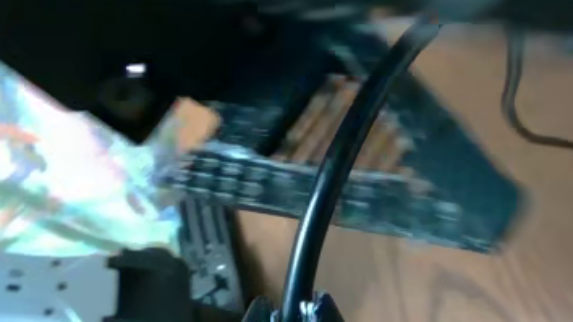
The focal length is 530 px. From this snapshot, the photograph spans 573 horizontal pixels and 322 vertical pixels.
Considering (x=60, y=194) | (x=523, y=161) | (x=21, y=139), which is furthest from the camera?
(x=60, y=194)

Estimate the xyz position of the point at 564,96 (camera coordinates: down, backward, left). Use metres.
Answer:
(-0.053, -0.427, -0.225)

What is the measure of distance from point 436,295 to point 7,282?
31.2 cm

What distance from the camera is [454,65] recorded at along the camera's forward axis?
1.660ft

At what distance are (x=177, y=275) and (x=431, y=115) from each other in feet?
1.10

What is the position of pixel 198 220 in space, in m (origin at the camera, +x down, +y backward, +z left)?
(0.067, -0.590, 0.099)

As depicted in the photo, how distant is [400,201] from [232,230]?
46.3 cm

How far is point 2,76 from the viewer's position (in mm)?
862

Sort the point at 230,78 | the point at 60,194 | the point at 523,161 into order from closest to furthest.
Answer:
the point at 230,78, the point at 523,161, the point at 60,194

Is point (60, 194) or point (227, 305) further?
point (60, 194)

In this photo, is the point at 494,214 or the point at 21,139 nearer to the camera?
the point at 494,214

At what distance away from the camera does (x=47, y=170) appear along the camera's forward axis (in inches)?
40.59

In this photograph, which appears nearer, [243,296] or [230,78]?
[230,78]

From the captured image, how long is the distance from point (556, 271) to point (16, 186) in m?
0.99

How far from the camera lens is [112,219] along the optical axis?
1.19 metres

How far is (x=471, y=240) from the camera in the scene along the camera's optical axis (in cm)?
11.1

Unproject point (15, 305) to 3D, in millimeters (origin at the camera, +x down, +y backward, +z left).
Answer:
(94, -338, 177)

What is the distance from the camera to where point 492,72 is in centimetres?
47.7

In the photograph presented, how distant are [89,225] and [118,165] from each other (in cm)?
19.8

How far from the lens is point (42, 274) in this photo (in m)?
0.36

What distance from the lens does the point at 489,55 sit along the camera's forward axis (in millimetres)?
488

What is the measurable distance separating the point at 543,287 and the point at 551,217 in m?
0.05

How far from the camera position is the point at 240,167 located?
0.419 feet
